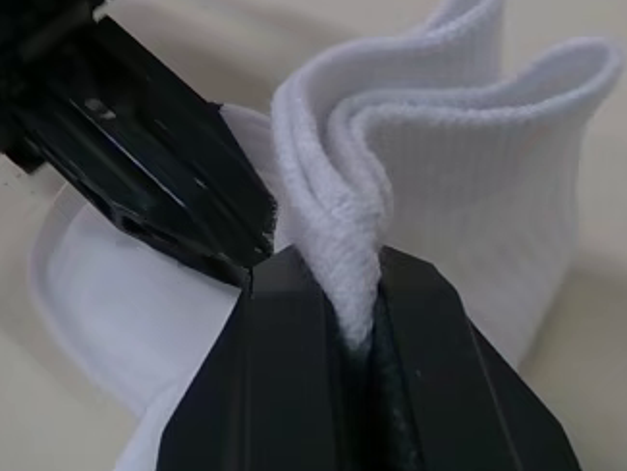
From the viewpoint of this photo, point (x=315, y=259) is 7.9 centimetres away.
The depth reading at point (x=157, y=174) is 15.3 centimetres.
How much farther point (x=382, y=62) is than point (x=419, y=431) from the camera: 4.2 centimetres.
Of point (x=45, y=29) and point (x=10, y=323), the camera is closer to point (x=45, y=29).
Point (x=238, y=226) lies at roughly 15.3 centimetres from the camera.
